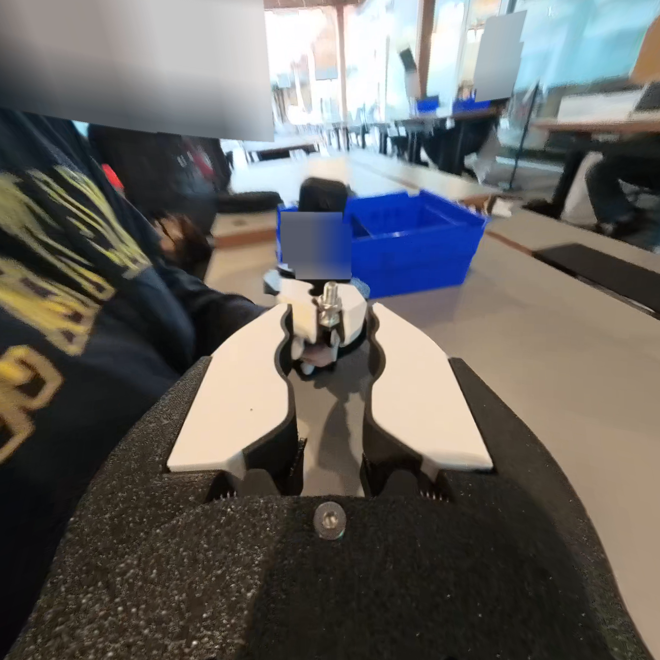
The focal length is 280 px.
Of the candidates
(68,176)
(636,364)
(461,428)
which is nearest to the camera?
(461,428)

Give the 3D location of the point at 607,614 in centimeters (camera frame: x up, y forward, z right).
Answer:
(-4.3, 4.1, 4.2)

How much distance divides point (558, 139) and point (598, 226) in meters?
0.819

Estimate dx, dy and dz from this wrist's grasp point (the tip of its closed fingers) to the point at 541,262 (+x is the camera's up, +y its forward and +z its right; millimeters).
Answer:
(105, 329, 359)

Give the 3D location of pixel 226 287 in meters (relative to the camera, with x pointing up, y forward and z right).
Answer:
(0.076, 0.494, -0.185)

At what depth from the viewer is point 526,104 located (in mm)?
3886

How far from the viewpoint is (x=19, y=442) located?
0.382ft

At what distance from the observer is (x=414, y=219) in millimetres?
547

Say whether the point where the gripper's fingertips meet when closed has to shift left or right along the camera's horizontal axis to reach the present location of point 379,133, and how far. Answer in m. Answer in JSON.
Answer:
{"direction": "right", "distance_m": 0.736}

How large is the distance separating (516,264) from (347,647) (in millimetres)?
559

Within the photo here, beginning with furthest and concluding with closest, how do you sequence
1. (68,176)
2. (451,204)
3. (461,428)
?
(451,204) → (68,176) → (461,428)

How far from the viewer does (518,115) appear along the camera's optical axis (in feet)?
13.593

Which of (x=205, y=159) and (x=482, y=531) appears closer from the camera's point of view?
(x=482, y=531)

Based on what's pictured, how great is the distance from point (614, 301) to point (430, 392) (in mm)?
461

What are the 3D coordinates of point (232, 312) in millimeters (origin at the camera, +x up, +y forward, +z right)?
(20, 311, -110)

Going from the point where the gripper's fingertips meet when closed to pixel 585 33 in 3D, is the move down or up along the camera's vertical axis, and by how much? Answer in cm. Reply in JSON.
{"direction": "up", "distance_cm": 356.4}

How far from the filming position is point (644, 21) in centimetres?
288.7

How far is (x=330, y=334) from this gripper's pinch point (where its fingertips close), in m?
0.048

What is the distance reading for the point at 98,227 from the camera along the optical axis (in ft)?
0.691

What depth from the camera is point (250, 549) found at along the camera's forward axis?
45 mm

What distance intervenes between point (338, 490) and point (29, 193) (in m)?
0.286

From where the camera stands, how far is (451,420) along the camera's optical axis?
0.232 feet

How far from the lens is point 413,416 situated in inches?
2.82

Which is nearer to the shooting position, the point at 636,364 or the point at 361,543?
the point at 361,543

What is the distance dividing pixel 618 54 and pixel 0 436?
217.10 inches

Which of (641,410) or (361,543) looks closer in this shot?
(361,543)

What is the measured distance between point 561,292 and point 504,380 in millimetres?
221
